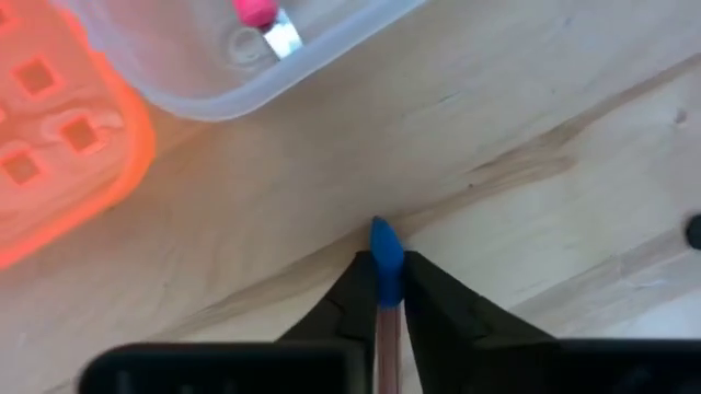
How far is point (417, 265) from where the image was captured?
93 mm

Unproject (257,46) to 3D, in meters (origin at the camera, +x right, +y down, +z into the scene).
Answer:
(-0.025, -0.040, 0.091)

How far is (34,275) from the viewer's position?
9.5 cm

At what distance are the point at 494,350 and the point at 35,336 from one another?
0.120 m

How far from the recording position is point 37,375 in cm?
10.0

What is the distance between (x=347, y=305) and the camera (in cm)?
7.0

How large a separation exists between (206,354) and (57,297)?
9.3 cm

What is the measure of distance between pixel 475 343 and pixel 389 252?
43 mm

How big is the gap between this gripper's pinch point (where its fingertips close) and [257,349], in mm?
77

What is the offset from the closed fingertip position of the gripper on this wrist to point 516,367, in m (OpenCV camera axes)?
(0.010, 0.002, -0.066)

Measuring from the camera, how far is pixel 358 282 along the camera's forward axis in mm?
81

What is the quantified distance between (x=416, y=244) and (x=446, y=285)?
0.081ft

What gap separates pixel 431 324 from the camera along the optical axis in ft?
0.250

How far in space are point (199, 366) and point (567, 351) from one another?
1.44 inches

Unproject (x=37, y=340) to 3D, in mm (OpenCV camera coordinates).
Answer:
(-89, 39, 99)

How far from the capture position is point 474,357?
0.184 ft

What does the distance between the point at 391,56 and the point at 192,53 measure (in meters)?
0.051

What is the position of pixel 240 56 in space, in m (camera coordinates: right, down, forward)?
(-0.029, -0.037, 0.091)

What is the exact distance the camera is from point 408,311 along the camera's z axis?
0.313 feet

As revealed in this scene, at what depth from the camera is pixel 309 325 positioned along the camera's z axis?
0.205ft
